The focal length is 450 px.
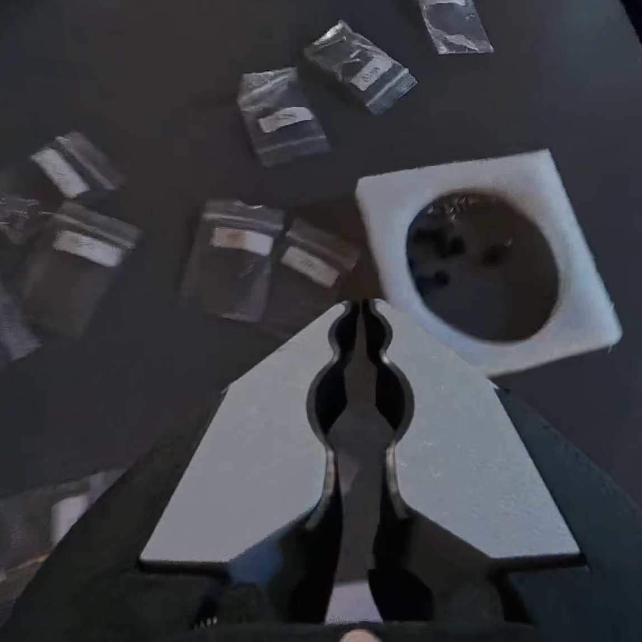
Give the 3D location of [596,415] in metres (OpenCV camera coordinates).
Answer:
(0.147, 0.051, 0.223)

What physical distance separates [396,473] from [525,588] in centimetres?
2.6

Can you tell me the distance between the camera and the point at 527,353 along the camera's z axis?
220mm

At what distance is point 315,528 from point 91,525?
3.4 centimetres

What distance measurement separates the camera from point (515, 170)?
25.5cm

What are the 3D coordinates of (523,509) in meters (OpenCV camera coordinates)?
(0.032, 0.030, 0.066)

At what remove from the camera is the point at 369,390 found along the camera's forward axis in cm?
22.2

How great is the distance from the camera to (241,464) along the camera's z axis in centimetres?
8.0

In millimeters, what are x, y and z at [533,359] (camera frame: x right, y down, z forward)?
(109, 21, 219)

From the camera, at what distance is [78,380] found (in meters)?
0.218

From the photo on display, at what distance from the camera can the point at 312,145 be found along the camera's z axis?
267 millimetres

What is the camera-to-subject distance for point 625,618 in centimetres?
5.1

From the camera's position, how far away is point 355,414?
21.8 centimetres

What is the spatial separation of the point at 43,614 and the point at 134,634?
13 mm

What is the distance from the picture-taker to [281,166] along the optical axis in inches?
10.30
